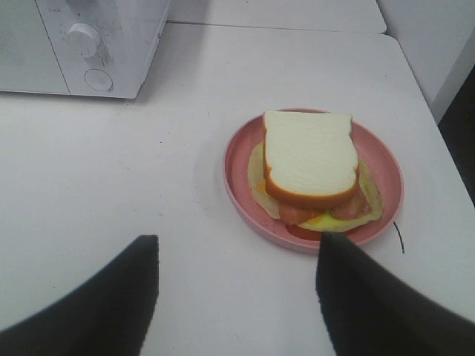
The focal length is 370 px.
How far away is the round pink plate seen at x=237, y=159 from the hand's fingertips? In centimeters, please.
33.0 cm
Relative to the hand, does the sandwich seen at x=309, y=162 fall on the left or right?
right
i need the depth for the sandwich seen at x=309, y=162
In centimeters, please.
40.0 cm
